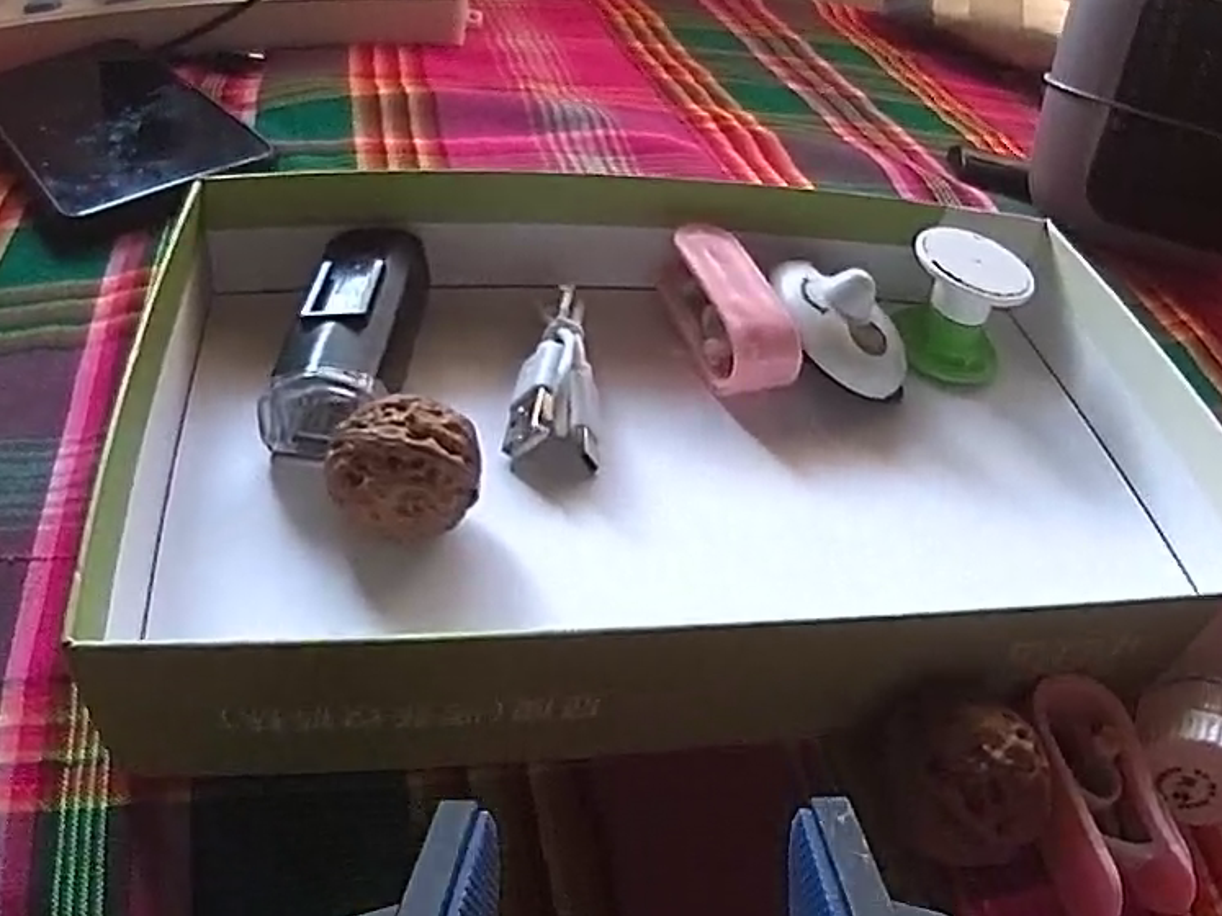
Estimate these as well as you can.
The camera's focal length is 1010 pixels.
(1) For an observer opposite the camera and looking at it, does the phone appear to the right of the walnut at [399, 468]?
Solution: yes
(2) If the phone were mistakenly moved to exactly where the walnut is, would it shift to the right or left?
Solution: right
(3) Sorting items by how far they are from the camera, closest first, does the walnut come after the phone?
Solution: no
